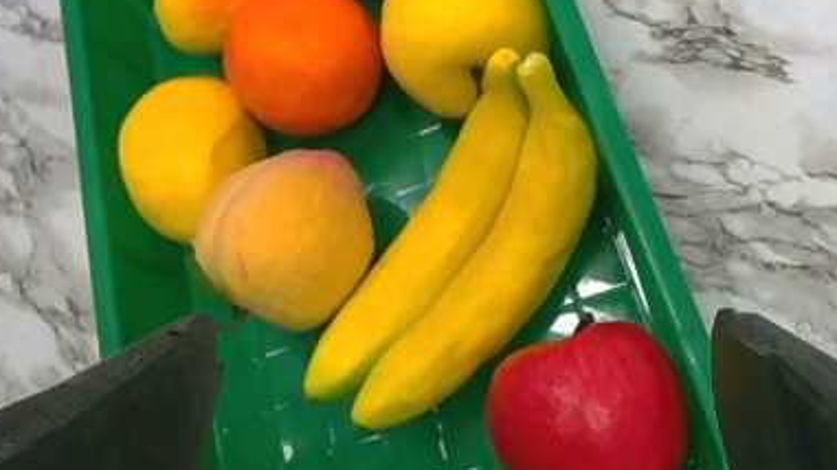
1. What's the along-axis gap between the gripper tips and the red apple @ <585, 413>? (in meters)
Roughly 0.063 m ahead of the tips.
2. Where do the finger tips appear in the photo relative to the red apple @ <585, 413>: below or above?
The finger tips appear above the red apple @ <585, 413> in the photo.
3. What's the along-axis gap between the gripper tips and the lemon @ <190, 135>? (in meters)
Roughly 0.209 m ahead of the tips.
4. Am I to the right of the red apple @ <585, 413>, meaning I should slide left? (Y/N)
N.
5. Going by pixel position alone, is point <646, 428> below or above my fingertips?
Point <646, 428> appears below the fingertips in the photo.
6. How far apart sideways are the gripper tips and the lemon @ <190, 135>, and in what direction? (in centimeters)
Roughly 13.8 cm left for the lemon @ <190, 135>.
